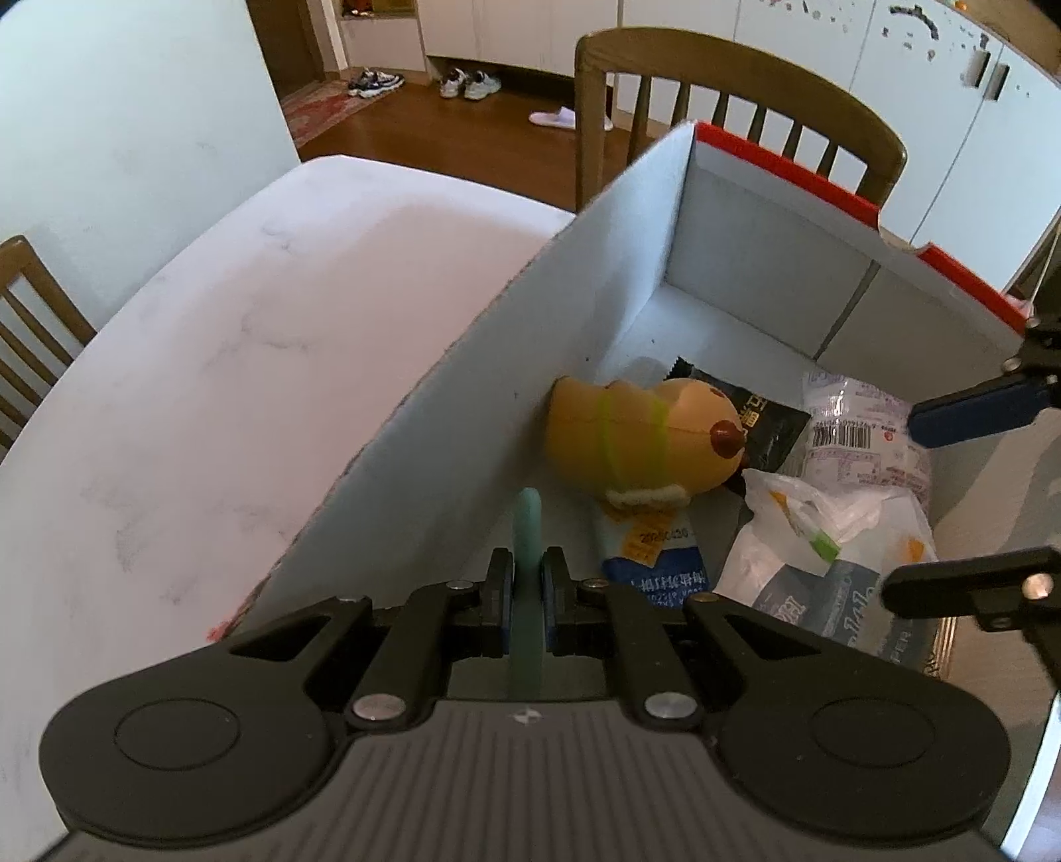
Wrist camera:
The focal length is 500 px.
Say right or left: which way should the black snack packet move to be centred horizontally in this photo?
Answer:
left
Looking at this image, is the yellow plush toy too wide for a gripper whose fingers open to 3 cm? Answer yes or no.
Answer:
yes
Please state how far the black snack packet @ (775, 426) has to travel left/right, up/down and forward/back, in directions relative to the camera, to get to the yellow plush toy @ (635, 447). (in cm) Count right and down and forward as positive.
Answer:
-6.9, +0.8, -2.6
